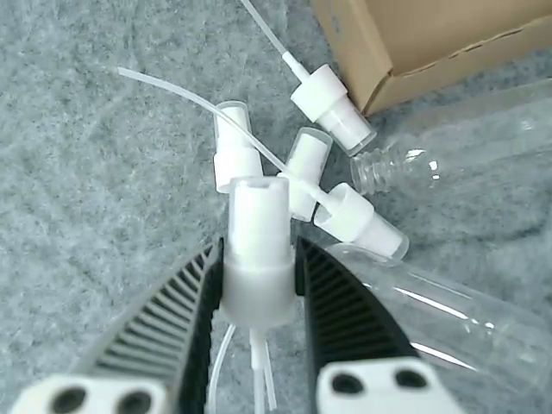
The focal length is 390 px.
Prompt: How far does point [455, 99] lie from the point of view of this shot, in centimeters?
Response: roughly 18.0 centimeters

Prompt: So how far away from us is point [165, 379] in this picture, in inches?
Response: roughly 3.1 inches

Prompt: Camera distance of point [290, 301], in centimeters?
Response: roughly 13.0 centimeters

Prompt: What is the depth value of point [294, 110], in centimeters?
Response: roughly 18.5 centimeters

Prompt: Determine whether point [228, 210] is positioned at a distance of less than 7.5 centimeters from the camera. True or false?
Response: false

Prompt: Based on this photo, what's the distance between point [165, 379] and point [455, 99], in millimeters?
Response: roughly 170 millimeters

